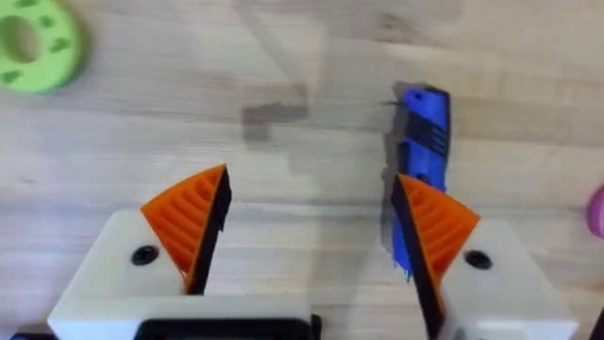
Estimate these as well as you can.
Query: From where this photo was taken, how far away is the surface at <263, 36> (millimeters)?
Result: 331mm
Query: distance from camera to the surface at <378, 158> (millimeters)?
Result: 381mm
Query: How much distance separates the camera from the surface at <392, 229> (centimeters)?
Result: 41.1cm
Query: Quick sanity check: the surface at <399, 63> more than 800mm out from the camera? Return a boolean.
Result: false
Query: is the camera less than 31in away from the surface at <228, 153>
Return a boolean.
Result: true
